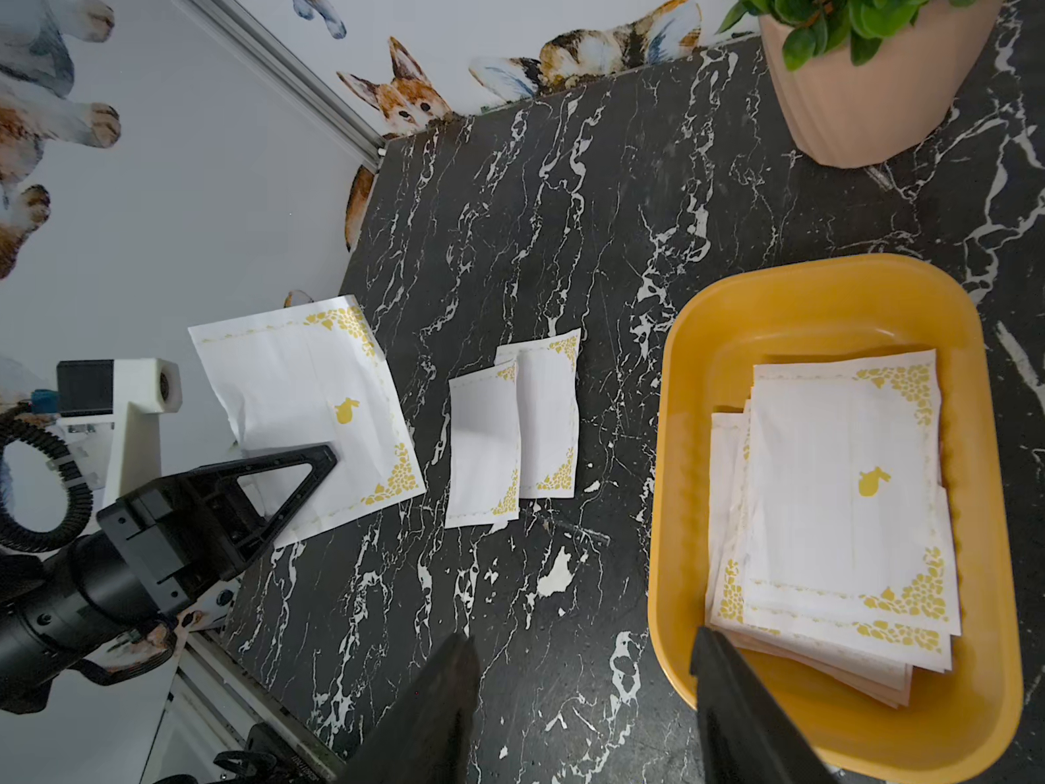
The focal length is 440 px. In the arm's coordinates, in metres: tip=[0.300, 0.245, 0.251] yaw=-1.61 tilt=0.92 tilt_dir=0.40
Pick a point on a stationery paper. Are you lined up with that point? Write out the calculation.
Stationery paper: pixel (294, 364)
Where the gripper would land, going straight down: (756, 600)
Gap right in the image ≈ -0.248 m
Gap up in the image ≈ 0.133 m
Image right, in the arm's axes = (cos(yaw), sin(yaw)) = (cos(-1.61), sin(-1.61)) = (-0.039, -0.999)
Image up, in the arm's axes = (-sin(yaw), cos(yaw)) = (0.999, -0.039)
Move = gap right · image right + gap up · image up = -0.248 · (-0.039, -0.999) + 0.133 · (0.999, -0.039) = (0.143, 0.243) m
Target = tip + move = (0.300, 0.245) + (0.143, 0.243) = (0.443, 0.488) m
Length of the move = √(0.143² + 0.243²) = 0.282 m
Lined up (within 0.02 m)? 0.282 ≥ 0.02, so no
